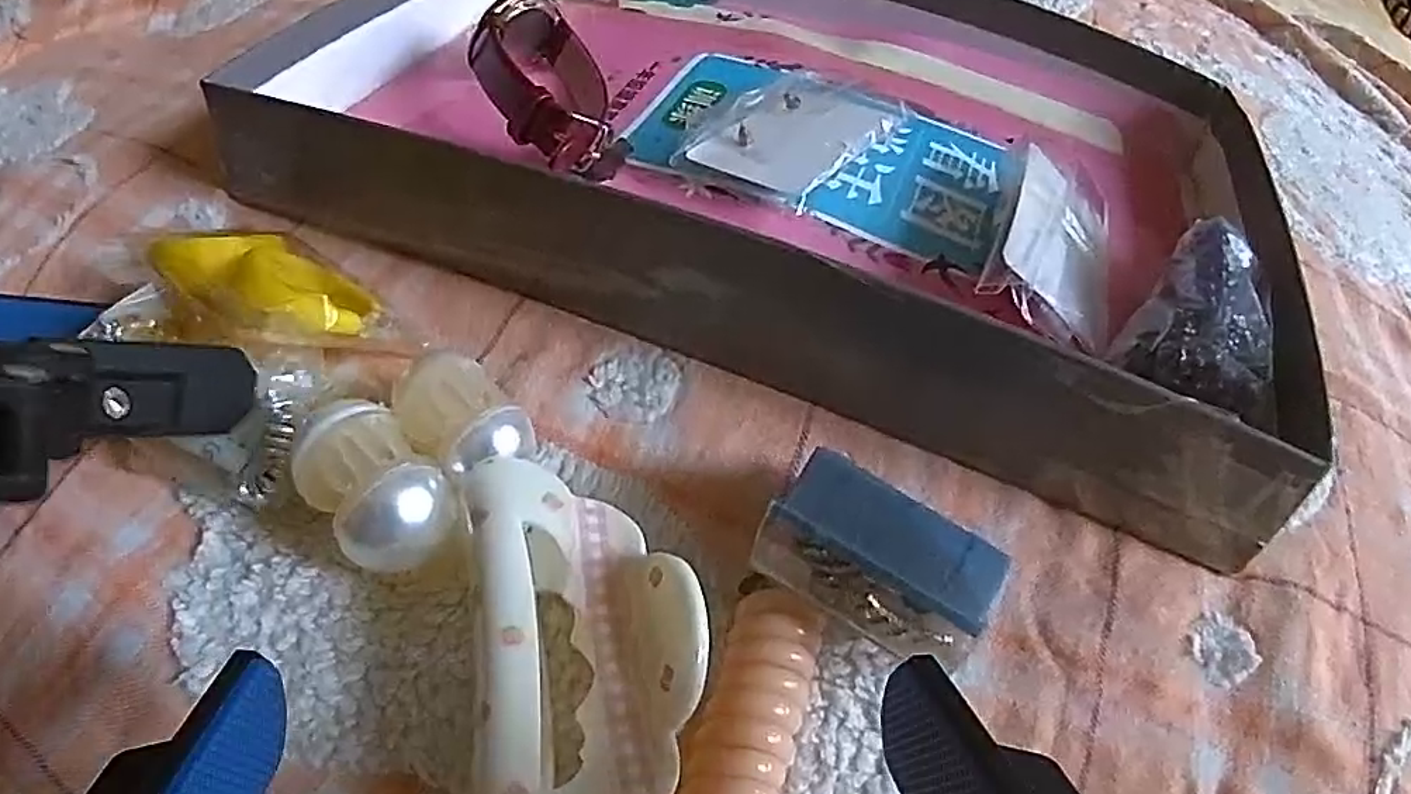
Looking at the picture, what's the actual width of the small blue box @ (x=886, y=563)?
1.0 inches
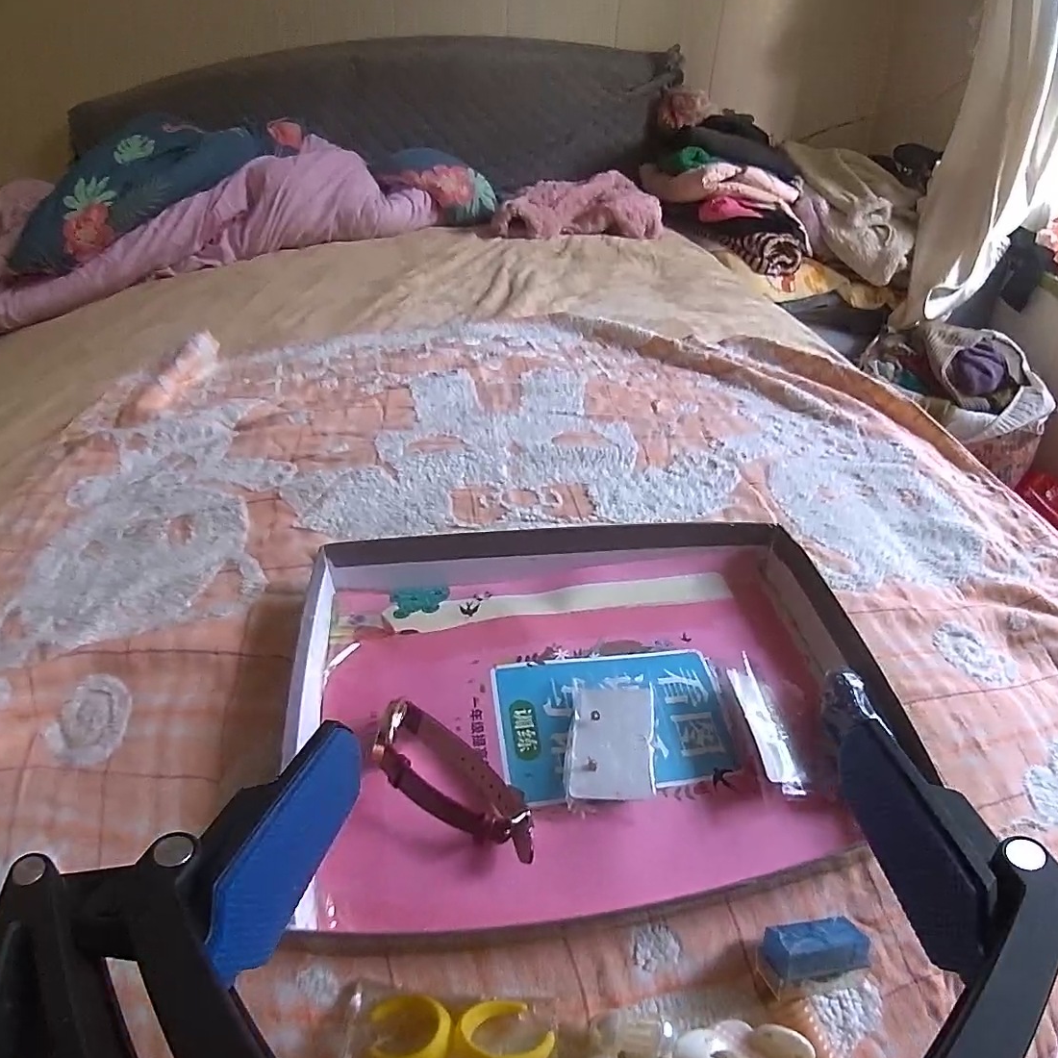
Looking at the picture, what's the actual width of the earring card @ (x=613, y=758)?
1.6 inches
